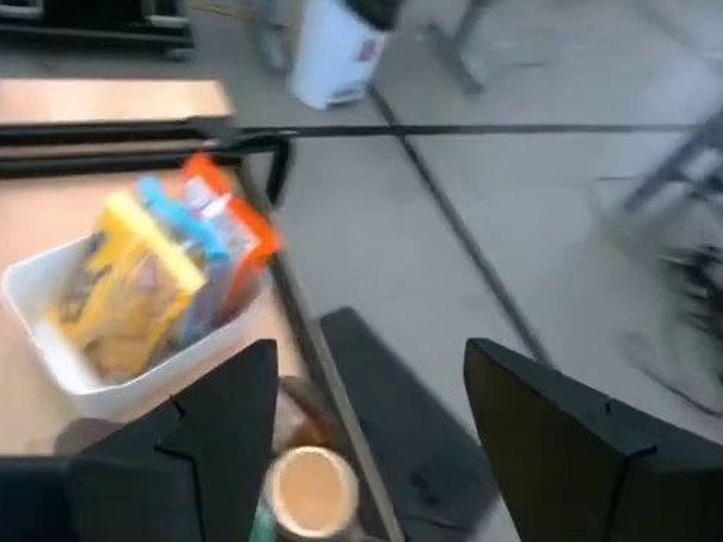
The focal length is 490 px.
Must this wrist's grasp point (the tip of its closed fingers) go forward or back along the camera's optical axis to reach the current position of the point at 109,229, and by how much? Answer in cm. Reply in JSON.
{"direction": "forward", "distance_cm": 29.2}

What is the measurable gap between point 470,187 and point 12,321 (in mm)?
2033

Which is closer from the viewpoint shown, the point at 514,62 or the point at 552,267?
the point at 552,267

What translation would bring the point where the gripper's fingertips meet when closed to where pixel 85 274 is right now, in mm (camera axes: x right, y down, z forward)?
(-243, -16, 294)

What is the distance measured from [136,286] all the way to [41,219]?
8.64 inches

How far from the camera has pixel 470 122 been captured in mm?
2611

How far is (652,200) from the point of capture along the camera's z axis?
2.67 meters

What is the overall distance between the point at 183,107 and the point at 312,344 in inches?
16.32

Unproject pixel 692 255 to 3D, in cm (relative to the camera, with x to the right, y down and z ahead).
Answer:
(151.0, -7.2, 232.8)

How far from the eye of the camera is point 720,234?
8.341 ft

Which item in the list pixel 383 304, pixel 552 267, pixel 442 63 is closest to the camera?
pixel 383 304

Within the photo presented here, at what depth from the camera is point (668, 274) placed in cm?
229.6

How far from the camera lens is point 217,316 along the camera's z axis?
444mm

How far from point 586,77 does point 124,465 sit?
12.988ft

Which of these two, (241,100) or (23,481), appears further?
(241,100)

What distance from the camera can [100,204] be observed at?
1.802 feet

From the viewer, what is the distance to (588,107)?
10.352 ft

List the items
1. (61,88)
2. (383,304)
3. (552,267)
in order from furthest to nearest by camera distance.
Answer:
(552,267) → (383,304) → (61,88)

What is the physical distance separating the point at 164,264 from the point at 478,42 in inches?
134.31

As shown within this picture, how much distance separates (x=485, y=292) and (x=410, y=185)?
1.887ft

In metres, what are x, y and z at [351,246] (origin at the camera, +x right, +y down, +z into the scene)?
(-0.039, -0.090, 1.771)

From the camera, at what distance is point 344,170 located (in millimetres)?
2031

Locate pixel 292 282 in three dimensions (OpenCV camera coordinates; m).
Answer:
(-0.078, 0.013, 0.547)

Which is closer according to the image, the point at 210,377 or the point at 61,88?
the point at 210,377

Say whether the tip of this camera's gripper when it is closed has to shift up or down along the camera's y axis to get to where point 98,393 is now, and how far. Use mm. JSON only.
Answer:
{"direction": "down", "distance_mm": 72}

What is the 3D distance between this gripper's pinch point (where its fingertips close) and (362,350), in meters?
0.87

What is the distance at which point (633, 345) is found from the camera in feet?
6.33
